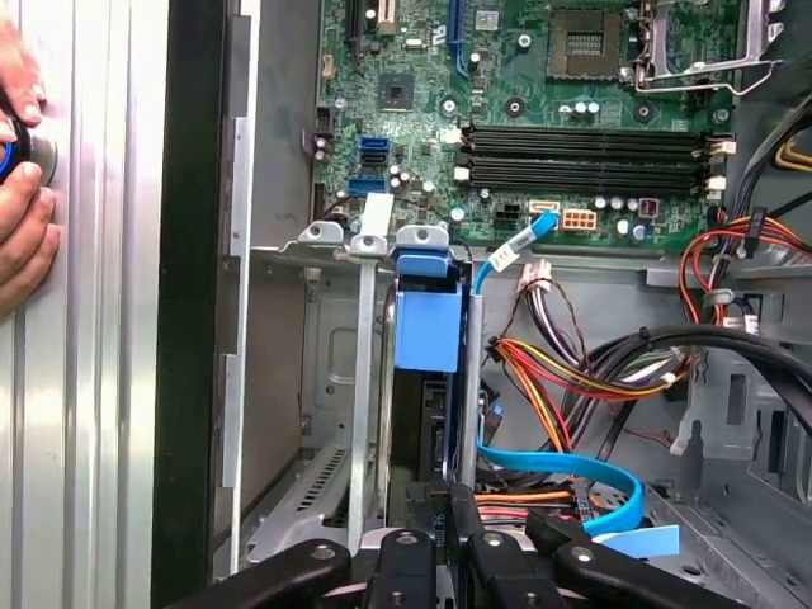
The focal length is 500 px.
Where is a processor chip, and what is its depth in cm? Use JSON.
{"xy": [585, 37], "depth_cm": 30.0}
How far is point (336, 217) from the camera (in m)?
0.313
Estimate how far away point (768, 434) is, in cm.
30.5
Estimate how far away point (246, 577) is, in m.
0.094
